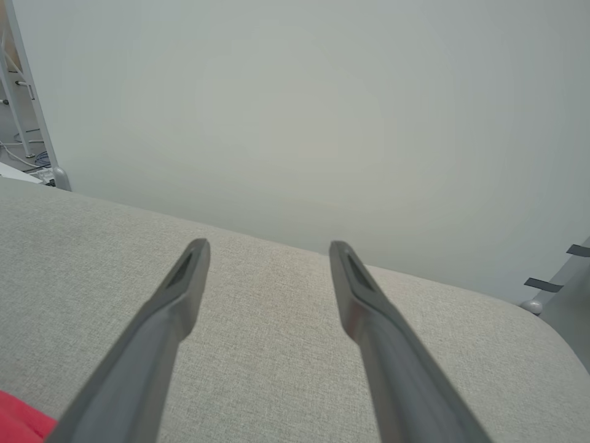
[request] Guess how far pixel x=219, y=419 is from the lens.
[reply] 242 mm.
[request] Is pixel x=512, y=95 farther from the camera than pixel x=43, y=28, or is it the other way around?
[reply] Pixel x=43, y=28.
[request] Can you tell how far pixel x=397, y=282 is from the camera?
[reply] 449 mm.
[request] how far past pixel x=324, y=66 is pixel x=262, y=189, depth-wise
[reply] 152 mm.
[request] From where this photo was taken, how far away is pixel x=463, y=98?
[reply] 485 mm.
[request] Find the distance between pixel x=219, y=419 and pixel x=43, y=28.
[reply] 791 mm.
